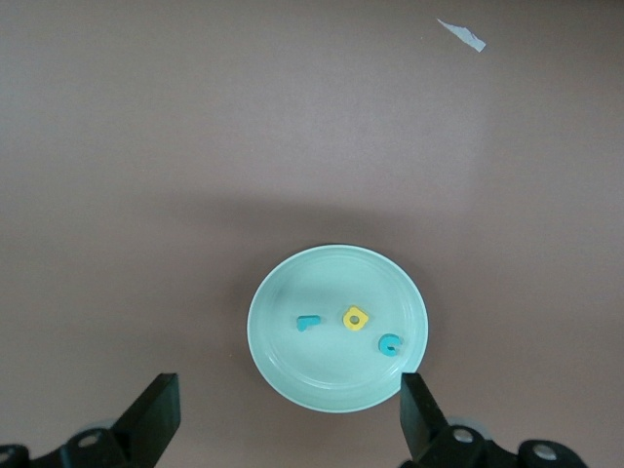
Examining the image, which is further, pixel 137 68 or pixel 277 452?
pixel 277 452

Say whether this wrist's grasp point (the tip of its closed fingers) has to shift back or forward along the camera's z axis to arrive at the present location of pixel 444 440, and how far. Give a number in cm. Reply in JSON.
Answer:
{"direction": "back", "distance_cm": 6.1}

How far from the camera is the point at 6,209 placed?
0.422 meters

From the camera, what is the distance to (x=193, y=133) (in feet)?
1.314

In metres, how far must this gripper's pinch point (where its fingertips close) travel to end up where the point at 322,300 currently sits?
0.267

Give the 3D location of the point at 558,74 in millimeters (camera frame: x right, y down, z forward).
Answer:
(247, -166, 380)

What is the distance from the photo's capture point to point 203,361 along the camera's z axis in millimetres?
452

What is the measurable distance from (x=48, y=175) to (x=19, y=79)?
3.95 inches

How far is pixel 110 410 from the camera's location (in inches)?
18.46

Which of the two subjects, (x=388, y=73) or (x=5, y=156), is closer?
(x=388, y=73)

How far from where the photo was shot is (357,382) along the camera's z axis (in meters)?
0.445

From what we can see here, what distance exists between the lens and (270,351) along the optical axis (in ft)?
1.428

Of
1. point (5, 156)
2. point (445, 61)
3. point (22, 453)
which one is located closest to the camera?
point (22, 453)

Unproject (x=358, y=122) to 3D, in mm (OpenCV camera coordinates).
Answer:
(45, -121, 394)

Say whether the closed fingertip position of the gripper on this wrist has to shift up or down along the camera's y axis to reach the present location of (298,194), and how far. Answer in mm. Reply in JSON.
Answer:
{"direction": "up", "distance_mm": 110}

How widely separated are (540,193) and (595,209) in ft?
0.206

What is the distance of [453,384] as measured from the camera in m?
0.450

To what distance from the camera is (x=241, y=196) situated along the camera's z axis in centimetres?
41.3

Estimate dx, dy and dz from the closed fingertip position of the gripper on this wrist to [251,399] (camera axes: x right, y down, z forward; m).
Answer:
(-0.068, 0.135, 0.296)

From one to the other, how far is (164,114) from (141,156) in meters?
0.052

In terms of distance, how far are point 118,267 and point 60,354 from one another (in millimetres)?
138

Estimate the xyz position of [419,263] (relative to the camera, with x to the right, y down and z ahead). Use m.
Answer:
(0.117, 0.028, 0.423)

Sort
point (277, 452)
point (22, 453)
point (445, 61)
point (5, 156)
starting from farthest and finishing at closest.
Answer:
point (277, 452) > point (5, 156) > point (445, 61) > point (22, 453)

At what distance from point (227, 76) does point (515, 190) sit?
327mm

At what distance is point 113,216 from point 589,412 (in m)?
0.605

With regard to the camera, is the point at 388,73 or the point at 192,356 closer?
the point at 388,73

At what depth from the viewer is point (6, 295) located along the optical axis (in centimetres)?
44.2
